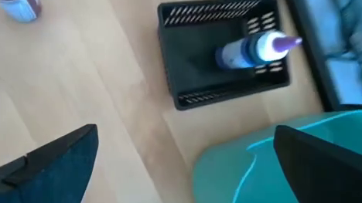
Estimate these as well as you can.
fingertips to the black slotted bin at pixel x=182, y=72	21.7 cm
